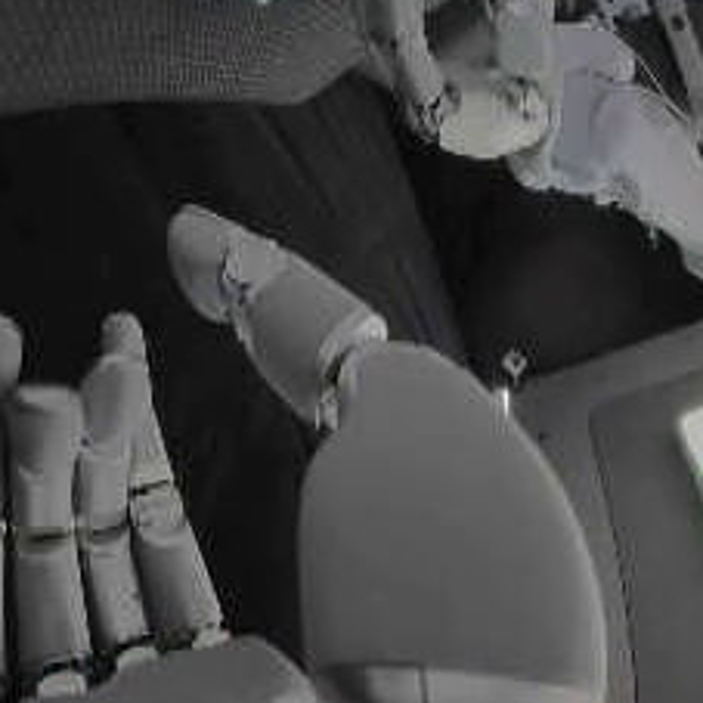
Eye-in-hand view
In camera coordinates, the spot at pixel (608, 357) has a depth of 3.13 m.
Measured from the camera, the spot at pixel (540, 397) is 3.30 m away.
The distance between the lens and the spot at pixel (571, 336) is 3.21 m.
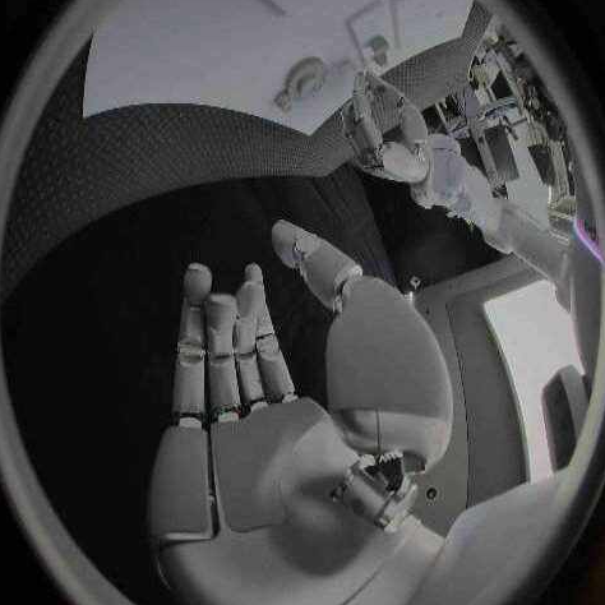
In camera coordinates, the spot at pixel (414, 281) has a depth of 3.00 m.
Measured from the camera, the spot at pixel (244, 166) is 0.29 m away.
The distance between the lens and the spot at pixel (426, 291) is 2.82 m.
